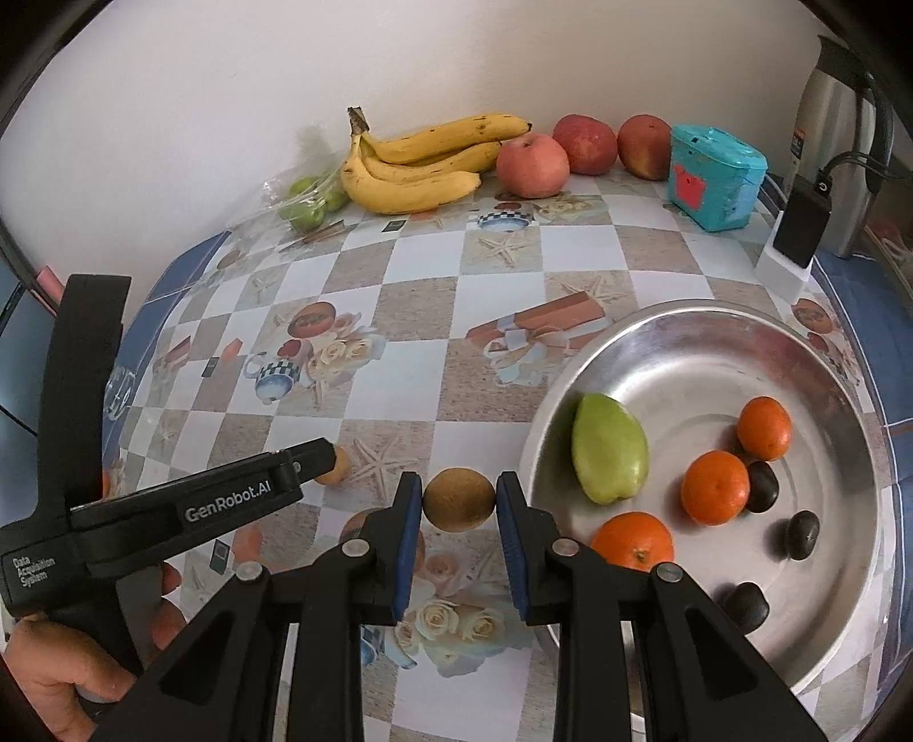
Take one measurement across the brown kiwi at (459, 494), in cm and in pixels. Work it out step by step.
True span ~ 2.3 cm
Edge pixels: (459, 467), (459, 532)
Span in the image = 532 - 467 = 65 px
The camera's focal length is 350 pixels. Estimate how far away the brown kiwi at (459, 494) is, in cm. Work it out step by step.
Depth = focal length * true span / span in the image = 350 * 2.3 / 65 = 12.4 cm
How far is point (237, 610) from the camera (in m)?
0.052
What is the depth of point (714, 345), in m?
0.171
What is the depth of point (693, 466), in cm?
13.8
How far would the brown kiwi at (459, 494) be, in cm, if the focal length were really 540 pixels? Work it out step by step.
Depth = focal length * true span / span in the image = 540 * 2.3 / 65 = 19.1 cm
